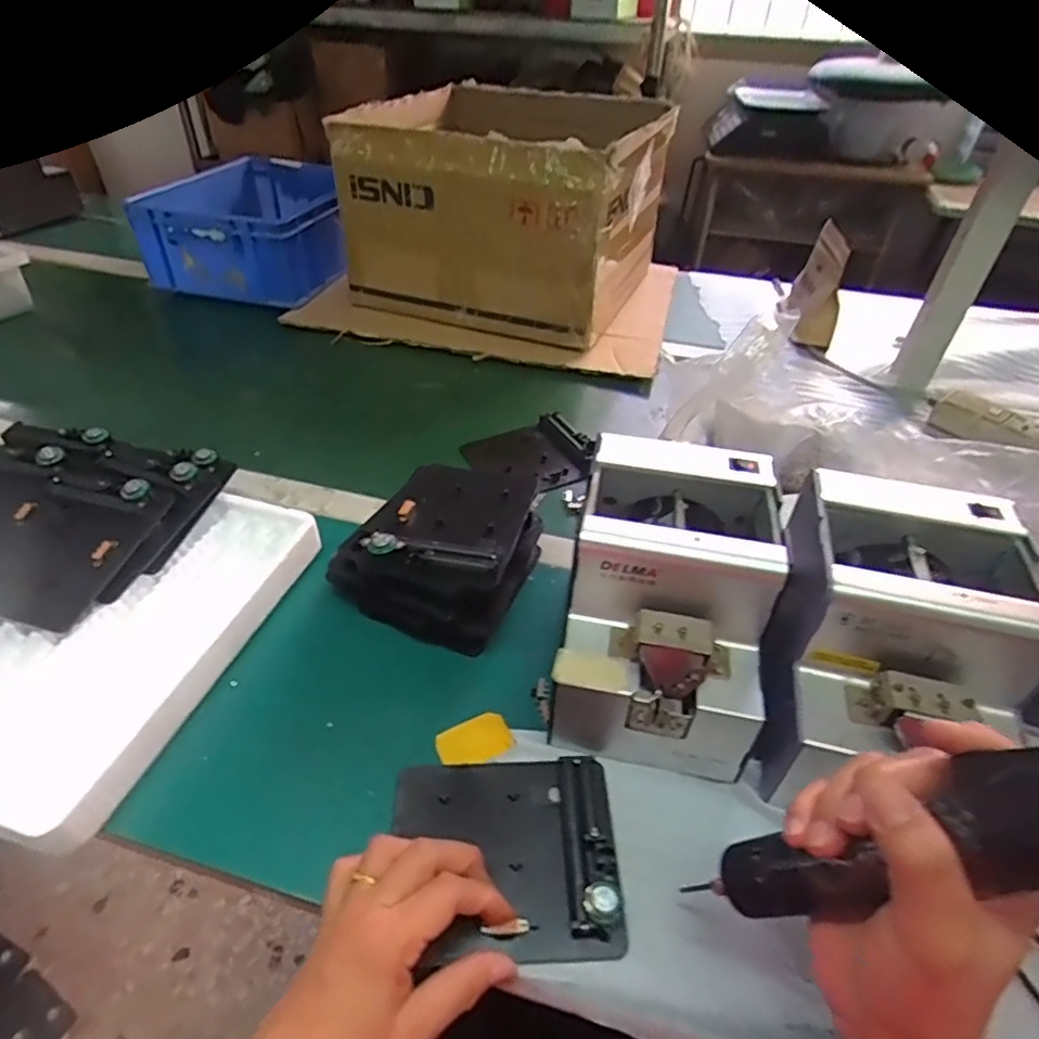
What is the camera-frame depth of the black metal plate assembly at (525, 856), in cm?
37.6
